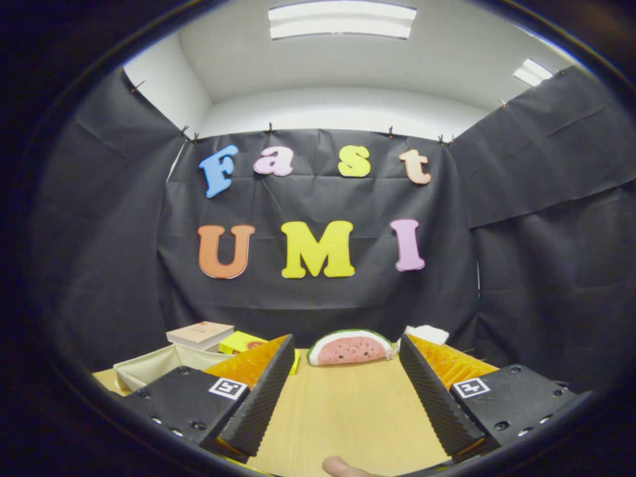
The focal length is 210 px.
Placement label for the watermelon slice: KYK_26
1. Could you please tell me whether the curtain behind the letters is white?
No, it's black
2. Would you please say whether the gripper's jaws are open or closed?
Open
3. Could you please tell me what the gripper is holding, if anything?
Nothing
4. Work out how far the spot located at column 242, row 341 is from pixel column 393, row 285. Tell me briefly.
They're about 74.9 centimeters apart.
5. I'd like the distance from the camera to the spot located at column 242, row 341. Tell me briefly.
65.3 centimeters.
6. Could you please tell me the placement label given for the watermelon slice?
The placement label for the watermelon slice is KYK_26.
7. Between the plush watermelon slice located at column 348, row 348 and the flat book-like box located at column 200, row 333, how far is it? Tell me briefly.
Close to 56.1 centimeters.
